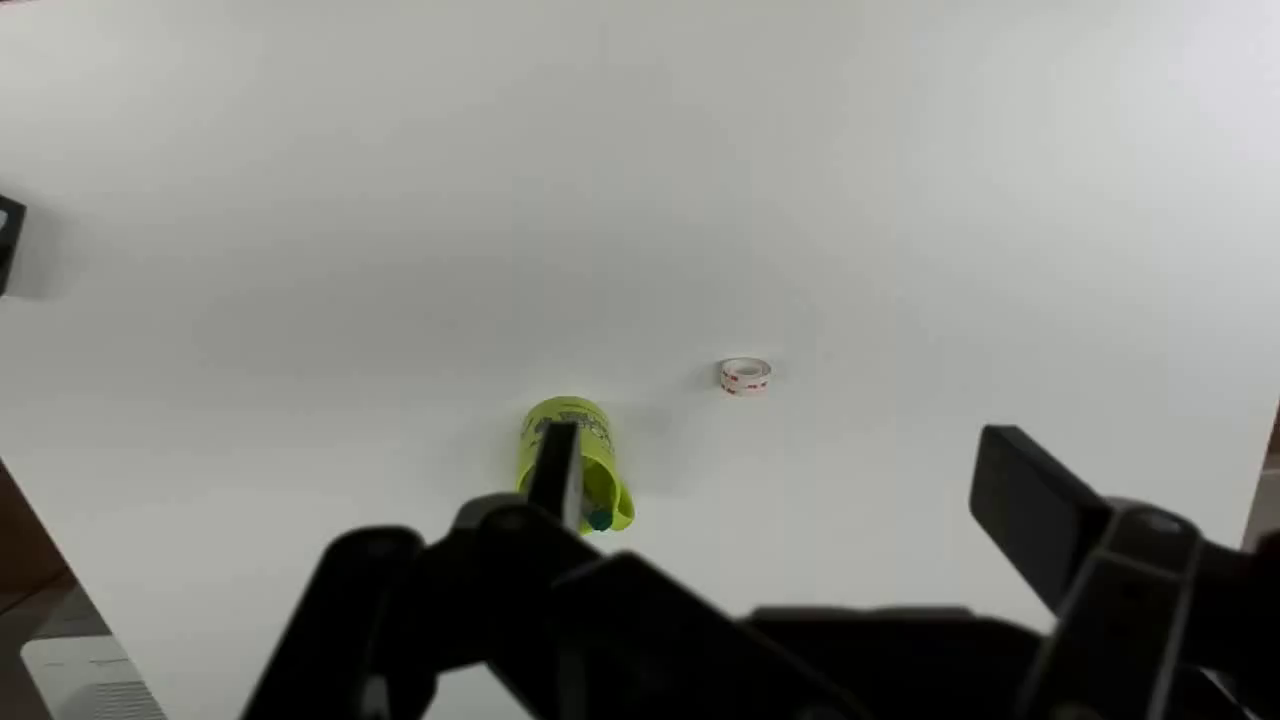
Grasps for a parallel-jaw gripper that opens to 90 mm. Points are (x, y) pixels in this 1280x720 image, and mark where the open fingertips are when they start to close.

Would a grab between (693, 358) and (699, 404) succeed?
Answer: No

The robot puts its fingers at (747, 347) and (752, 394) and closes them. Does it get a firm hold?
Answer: Yes

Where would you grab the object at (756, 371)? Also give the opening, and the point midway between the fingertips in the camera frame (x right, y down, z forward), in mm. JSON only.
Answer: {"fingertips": [[742, 402], [750, 339]], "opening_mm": 63, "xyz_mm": [92, 7, 660]}

